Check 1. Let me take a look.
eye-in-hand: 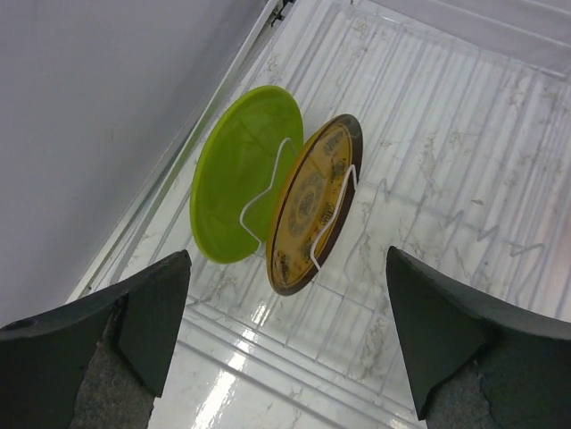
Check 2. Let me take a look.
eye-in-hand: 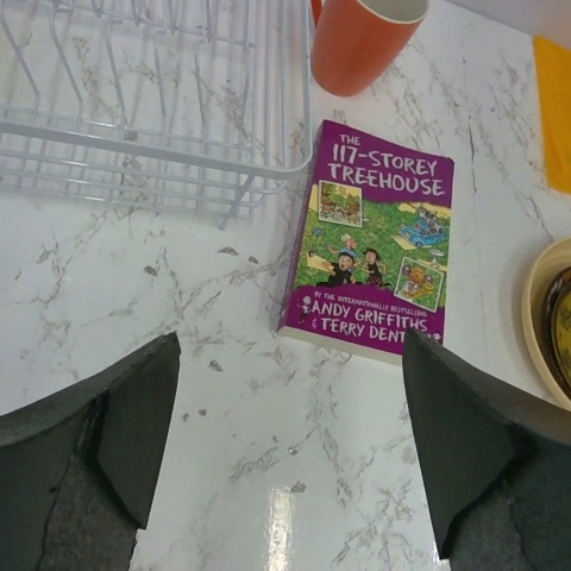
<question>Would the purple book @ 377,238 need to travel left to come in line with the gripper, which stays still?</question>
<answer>Yes</answer>
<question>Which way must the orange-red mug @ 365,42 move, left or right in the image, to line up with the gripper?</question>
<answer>Left</answer>
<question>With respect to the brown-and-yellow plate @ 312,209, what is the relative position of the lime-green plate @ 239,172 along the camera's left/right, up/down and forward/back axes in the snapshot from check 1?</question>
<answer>Left: 5.8 centimetres; up: 2.7 centimetres; back: 3.1 centimetres</answer>
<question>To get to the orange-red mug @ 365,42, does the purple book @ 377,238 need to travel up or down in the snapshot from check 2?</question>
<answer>Up</answer>
